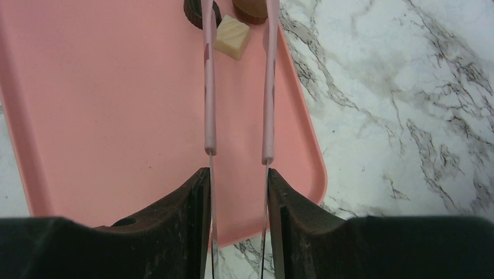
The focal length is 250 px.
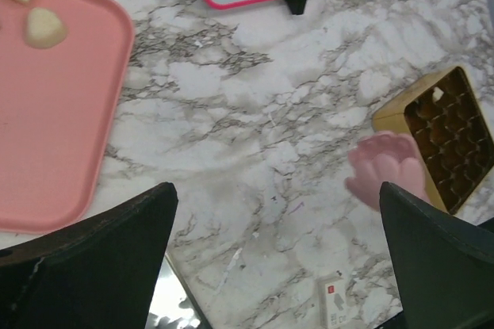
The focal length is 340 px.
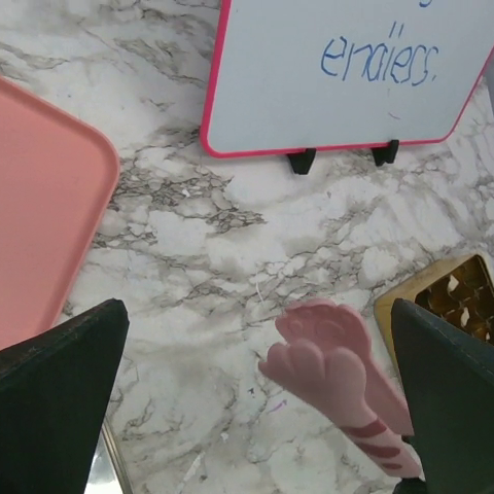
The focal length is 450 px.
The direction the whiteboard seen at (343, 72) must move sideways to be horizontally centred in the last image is left.
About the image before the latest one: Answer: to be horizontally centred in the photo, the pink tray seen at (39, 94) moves right.
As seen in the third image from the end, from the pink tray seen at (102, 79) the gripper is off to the right.
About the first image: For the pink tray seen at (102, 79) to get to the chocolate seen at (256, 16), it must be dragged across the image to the right.
